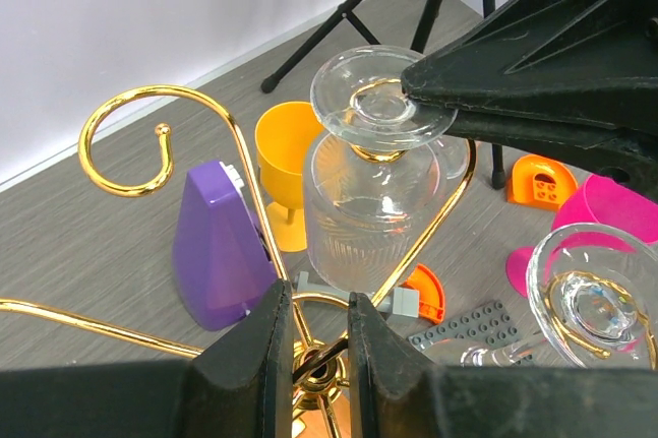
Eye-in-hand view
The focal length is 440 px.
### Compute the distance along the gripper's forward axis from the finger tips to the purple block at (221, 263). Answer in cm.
Roughly 14.3 cm ahead of the tips.

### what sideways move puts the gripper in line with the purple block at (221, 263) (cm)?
Estimate: 9.0 cm to the left.

